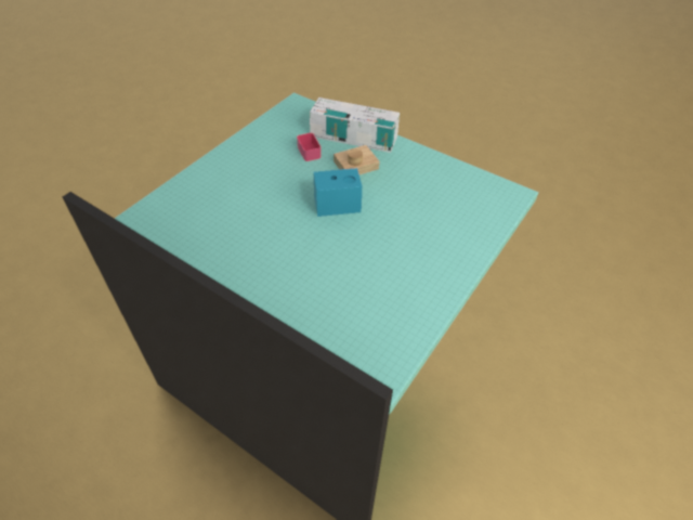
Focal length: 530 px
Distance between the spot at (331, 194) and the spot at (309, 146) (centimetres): 26
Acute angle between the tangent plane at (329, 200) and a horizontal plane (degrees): 90
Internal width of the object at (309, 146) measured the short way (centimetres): 4
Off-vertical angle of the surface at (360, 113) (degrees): 90
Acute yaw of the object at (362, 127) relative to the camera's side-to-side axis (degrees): 17
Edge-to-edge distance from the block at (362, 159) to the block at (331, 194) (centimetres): 5
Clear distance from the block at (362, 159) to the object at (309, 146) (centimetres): 3
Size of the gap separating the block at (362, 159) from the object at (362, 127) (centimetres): 2
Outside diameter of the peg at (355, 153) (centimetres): 4
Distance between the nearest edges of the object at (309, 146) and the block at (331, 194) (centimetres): 13
